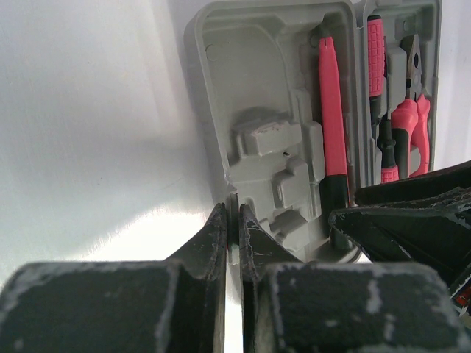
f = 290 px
If the grey moulded plastic tray at <252, 51> were picked up and set down at the pliers at <409, 118>, it would have traveled across the image to the right.
the depth move for the pliers at <409, 118> to reach the grey moulded plastic tray at <252, 51>, relative to the camera, is closer
The answer for where the pliers at <409, 118> is vertically in the image relative to the grey moulded plastic tray at <252, 51> is down.
